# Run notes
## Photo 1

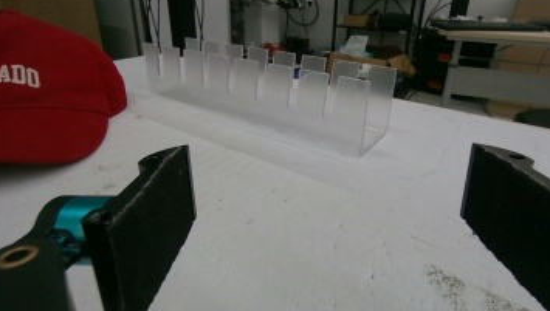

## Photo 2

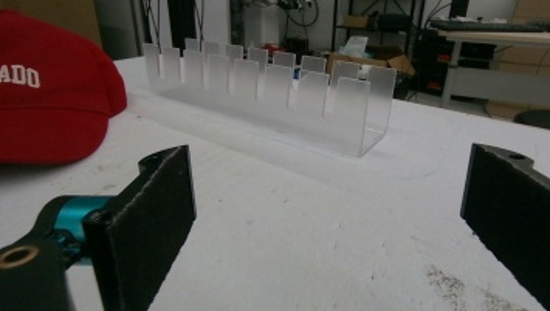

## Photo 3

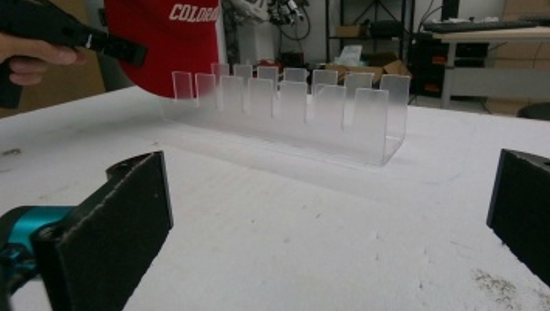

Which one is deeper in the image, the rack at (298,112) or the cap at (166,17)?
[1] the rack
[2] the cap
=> 2
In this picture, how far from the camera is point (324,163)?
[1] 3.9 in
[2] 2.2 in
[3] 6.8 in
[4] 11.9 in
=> 4
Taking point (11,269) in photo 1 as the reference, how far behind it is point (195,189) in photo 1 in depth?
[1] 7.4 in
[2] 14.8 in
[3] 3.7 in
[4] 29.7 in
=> 1
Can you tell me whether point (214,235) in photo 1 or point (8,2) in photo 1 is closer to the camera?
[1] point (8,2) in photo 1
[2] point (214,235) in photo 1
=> 2
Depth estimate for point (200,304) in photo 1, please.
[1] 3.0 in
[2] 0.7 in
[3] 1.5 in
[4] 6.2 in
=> 4
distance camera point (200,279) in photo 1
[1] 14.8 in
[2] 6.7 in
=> 2
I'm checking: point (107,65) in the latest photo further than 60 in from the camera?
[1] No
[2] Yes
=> 2
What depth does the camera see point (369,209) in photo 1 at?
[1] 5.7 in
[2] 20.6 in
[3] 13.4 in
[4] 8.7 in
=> 4
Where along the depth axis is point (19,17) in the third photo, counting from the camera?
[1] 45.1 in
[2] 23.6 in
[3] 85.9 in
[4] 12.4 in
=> 4
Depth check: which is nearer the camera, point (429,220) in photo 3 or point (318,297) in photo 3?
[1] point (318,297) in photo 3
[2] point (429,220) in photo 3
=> 1
